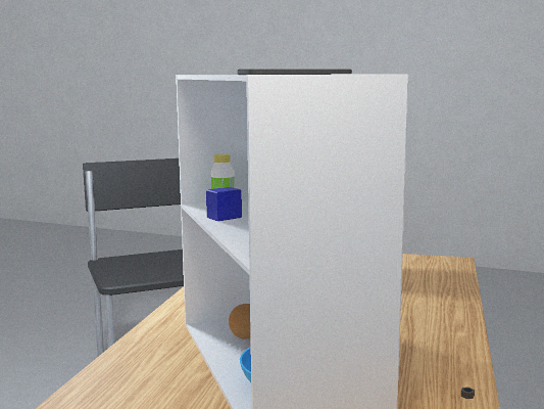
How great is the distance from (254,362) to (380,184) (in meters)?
0.287

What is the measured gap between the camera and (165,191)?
274.8 centimetres

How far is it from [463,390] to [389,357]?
18.5 cm

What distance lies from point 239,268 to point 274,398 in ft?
1.592

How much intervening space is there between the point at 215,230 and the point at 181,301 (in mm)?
472

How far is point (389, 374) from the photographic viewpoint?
93.8cm

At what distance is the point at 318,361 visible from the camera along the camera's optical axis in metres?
0.897

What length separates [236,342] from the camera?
1.240 metres

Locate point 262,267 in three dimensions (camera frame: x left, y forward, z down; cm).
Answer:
(1.2, 84.6, 8.0)

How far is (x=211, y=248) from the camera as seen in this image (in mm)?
1322

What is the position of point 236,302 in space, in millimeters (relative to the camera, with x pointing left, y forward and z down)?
(73, 1359, 200)

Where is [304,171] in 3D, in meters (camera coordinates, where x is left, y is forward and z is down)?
(-0.041, 0.840, -0.042)

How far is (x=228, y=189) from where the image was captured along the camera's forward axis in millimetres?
1151

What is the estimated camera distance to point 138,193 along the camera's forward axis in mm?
2708

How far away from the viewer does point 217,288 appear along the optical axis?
1341mm

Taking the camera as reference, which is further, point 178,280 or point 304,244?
point 178,280

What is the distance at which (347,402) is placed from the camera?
0.924 meters

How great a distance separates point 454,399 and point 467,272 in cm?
70.5

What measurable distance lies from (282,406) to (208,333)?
0.413 m
